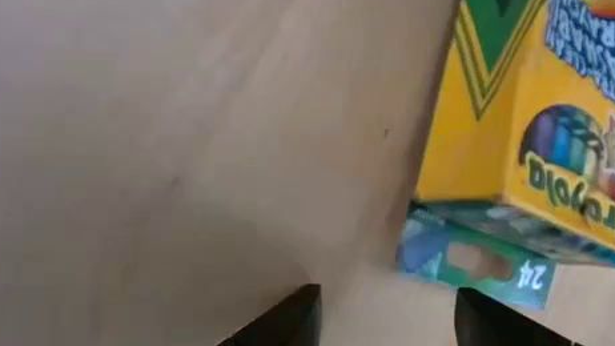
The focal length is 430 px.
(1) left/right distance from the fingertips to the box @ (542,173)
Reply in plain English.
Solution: The horizontal offset in the image from the tool tip to the box @ (542,173) is 0.036 m to the right.
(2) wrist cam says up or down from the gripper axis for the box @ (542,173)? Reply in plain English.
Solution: Judging by the wrist camera, the tool tip reaches alignment with the box @ (542,173) by moving up.
